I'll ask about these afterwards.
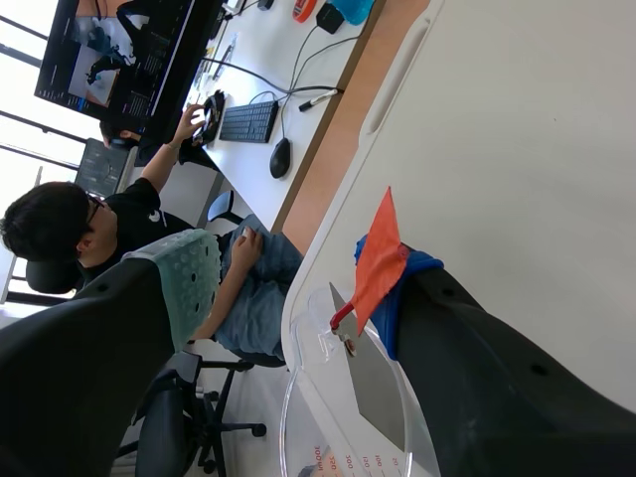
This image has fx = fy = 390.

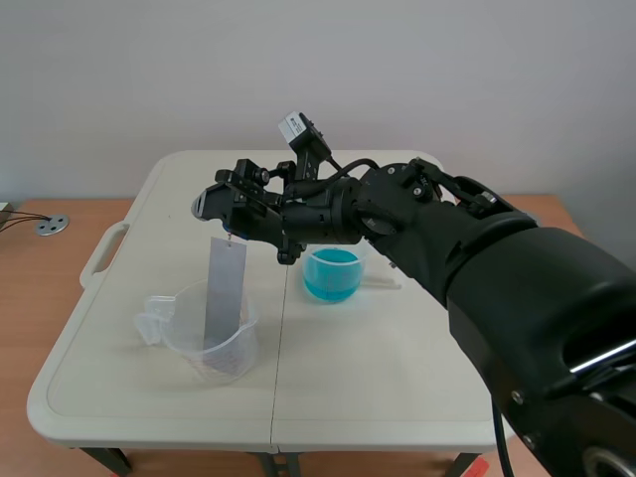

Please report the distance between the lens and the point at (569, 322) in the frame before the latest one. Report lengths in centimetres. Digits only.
18.9

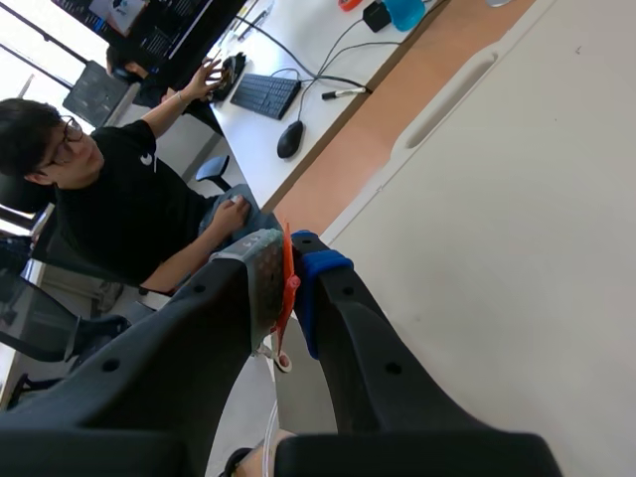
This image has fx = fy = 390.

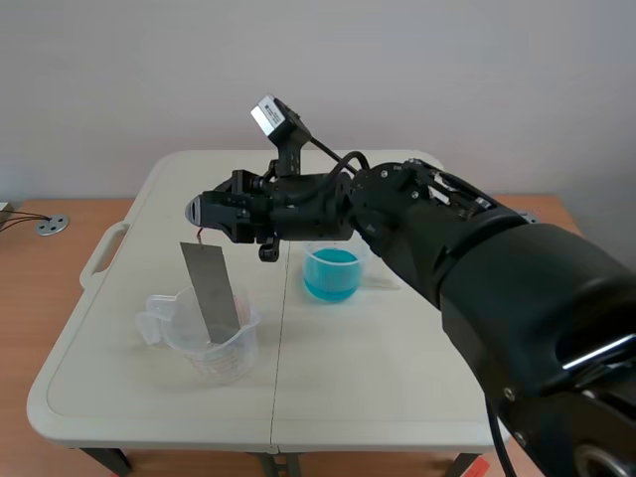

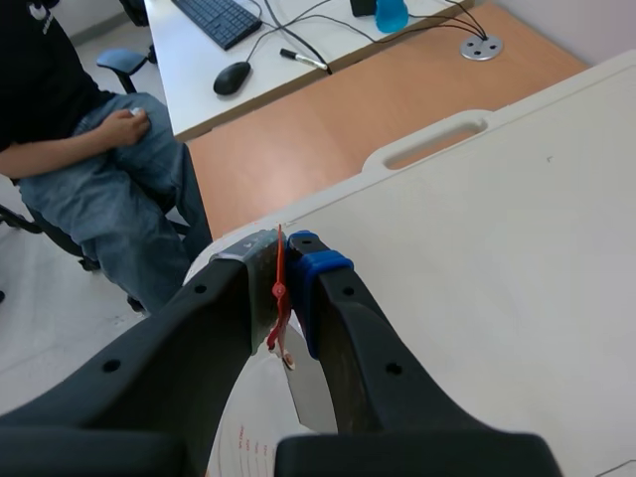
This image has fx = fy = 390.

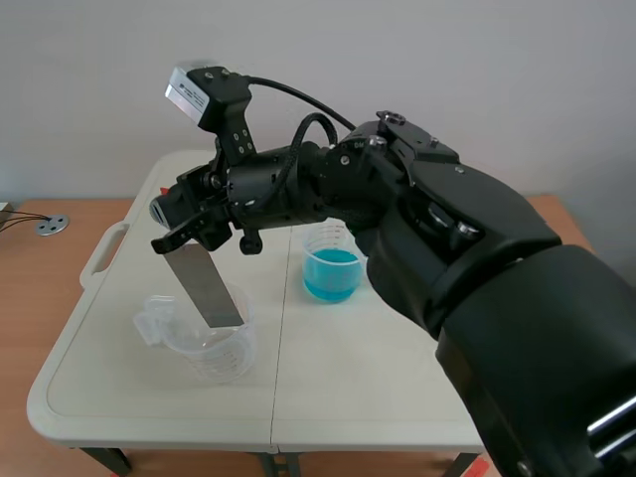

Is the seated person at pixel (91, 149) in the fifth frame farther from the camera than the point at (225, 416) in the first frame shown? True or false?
false

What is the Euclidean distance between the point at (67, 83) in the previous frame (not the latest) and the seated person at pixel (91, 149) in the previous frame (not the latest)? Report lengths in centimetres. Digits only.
19.5

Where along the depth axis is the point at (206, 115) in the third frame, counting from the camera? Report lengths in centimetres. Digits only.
241.1

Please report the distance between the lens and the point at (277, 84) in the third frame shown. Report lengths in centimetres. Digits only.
109.2

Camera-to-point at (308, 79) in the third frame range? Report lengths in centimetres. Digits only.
100.7

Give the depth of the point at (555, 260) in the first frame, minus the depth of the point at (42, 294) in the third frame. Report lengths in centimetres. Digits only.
-154.1

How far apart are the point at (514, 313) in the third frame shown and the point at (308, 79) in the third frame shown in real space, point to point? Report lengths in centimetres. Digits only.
91.4

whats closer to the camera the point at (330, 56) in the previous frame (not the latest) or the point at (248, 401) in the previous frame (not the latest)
point at (248, 401) in the previous frame (not the latest)

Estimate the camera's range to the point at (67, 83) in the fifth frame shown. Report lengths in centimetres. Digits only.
103.4

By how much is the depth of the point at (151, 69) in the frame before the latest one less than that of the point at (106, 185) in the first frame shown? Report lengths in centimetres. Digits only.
80.4

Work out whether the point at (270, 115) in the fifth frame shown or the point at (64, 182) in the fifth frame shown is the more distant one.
point at (64, 182) in the fifth frame shown

